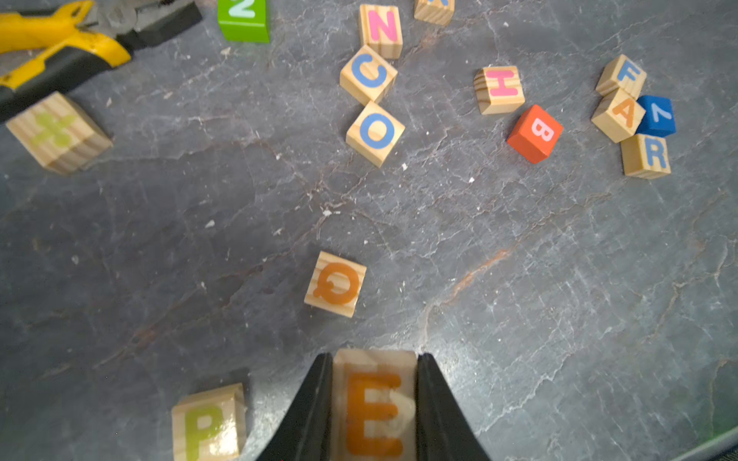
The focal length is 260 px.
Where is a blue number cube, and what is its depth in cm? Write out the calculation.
Pixel: (657, 125)
Edges: (656, 136), (657, 96)
Size in pixels = √((657 - 656)² + (136 - 96)²) = 40 px
Physical size ≈ 3.3 cm
Depth = focal length · physical size / size in pixels = 260 · 3.3 / 40 = 21.4 cm
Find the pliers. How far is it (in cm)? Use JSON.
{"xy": [90, 34], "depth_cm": 14.7}
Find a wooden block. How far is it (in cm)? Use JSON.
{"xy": [373, 392], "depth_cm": 8.3}
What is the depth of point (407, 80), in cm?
20.0
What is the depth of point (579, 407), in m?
0.182
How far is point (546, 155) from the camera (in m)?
0.194
